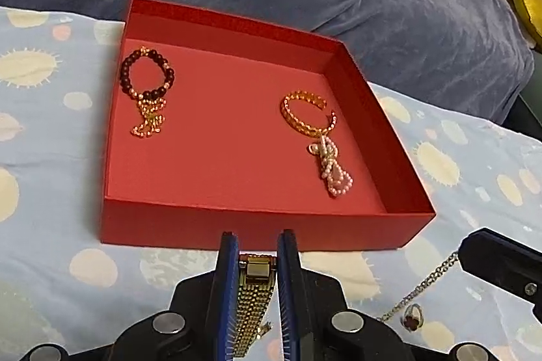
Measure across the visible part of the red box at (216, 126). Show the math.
Real size: about 25.0 cm
Endpoints: (109, 119), (398, 140)
Apparent size = sqrt((398 - 109)^2 + (140 - 119)^2) = 290 px
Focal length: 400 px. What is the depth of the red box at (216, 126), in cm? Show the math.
Distance from the camera = focal length * real size / apparent size = 400 * 25.0 / 290 = 34.5 cm
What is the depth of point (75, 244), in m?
0.225
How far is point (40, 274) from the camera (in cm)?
20.1
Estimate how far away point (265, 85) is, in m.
0.415
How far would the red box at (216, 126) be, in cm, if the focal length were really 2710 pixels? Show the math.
Distance from the camera = focal length * real size / apparent size = 2710 * 25.0 / 290 = 233.6 cm
